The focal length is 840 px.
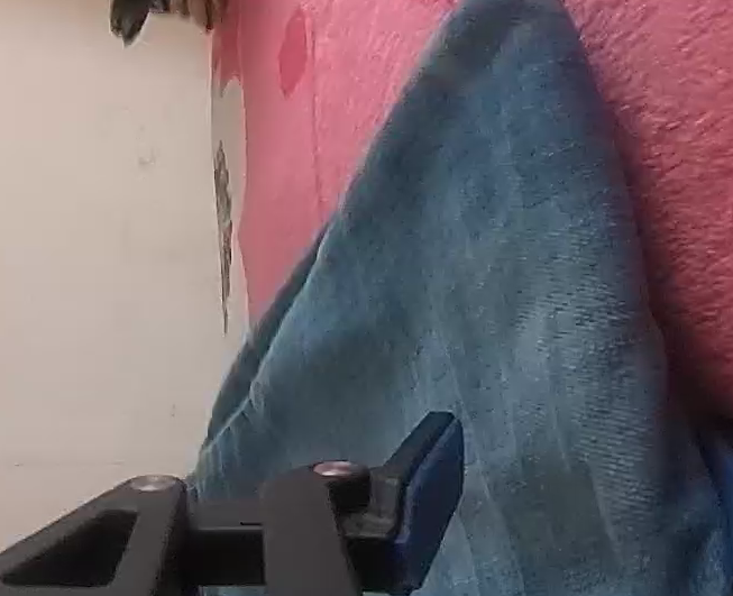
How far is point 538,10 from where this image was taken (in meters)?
0.150

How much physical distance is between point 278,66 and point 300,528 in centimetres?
33.6

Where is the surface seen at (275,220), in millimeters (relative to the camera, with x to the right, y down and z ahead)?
(-42, -35, 384)

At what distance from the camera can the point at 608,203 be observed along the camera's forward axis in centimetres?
13.1

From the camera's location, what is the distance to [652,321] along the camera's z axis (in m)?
0.123

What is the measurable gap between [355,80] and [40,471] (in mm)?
1079

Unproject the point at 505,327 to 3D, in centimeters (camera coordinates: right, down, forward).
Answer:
(2.5, 0.5, 15.2)

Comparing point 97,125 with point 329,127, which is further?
point 97,125

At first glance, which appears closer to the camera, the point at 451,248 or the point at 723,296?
the point at 723,296

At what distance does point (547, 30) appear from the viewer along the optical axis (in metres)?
0.147

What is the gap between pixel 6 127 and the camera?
4.343 feet

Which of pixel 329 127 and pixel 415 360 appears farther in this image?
pixel 329 127

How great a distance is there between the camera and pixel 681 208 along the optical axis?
0.423 feet

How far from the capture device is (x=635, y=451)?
0.116 metres

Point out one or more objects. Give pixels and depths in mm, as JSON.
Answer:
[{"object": "jeans", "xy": [495, 244], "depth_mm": 155}]

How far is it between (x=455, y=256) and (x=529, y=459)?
0.046 meters

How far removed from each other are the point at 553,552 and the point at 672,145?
74mm

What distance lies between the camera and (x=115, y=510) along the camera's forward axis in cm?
9.2
